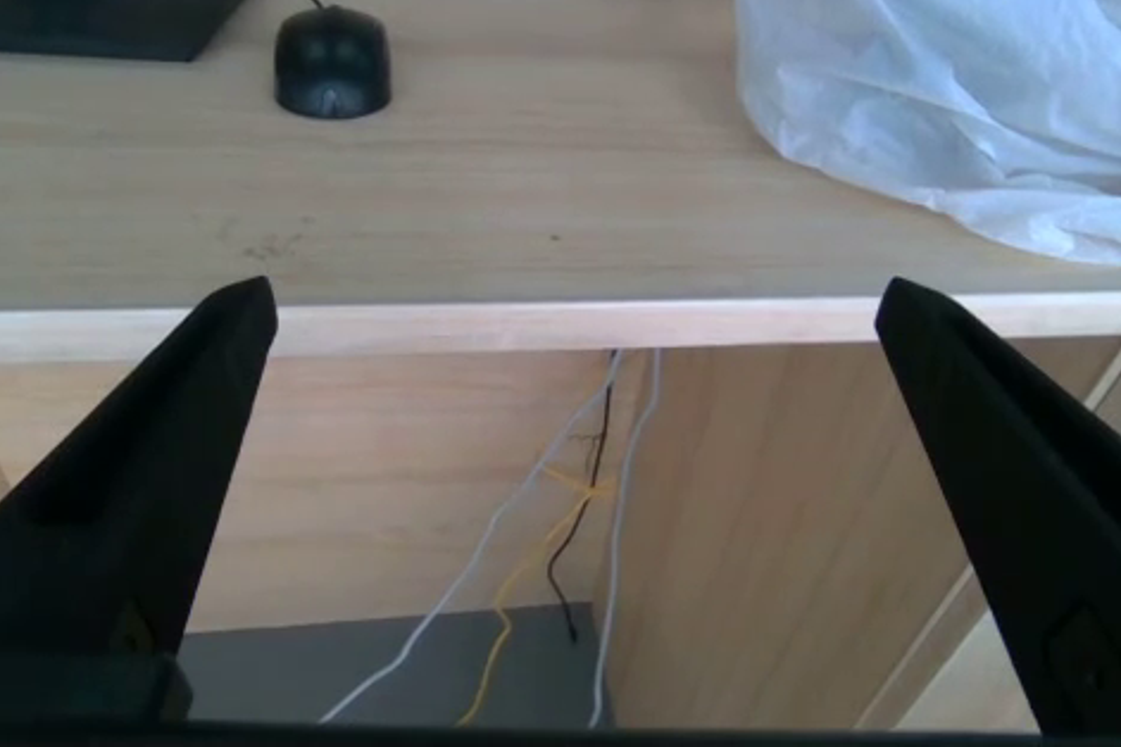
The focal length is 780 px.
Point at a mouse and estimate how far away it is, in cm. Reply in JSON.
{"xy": [334, 60], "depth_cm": 32.6}
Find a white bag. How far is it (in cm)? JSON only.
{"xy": [1003, 58], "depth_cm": 26.3}
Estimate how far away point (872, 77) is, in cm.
28.6
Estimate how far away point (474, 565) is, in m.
1.069
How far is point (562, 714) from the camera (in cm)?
105.4
